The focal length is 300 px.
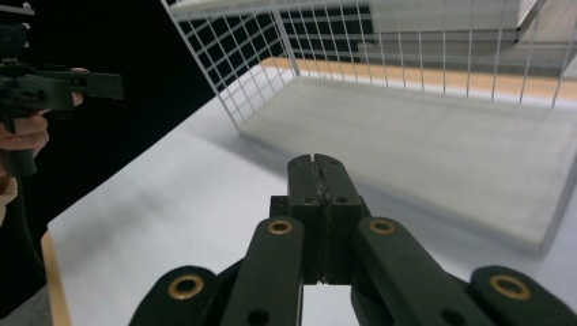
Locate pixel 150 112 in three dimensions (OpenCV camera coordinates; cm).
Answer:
(-52.3, -19.3, 112.1)

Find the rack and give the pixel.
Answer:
[259,75]

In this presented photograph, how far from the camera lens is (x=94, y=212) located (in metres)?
0.468

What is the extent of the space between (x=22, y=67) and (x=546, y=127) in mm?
495

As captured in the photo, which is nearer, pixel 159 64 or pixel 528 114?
pixel 528 114

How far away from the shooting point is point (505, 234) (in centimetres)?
22.3

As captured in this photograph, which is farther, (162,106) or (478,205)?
(162,106)

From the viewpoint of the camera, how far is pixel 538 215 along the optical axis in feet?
0.727

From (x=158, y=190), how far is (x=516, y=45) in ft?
5.515

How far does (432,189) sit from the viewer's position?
0.886ft

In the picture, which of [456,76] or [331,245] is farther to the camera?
[456,76]

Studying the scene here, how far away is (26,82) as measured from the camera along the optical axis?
22.8 cm

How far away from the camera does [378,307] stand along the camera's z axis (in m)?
0.062

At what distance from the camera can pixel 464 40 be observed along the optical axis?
1.535m

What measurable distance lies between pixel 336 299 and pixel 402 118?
0.218 meters

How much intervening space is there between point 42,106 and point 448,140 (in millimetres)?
368

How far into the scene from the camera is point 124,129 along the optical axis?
1091 millimetres

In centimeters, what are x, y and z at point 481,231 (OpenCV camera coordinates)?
(15.8, 5.6, 24.0)
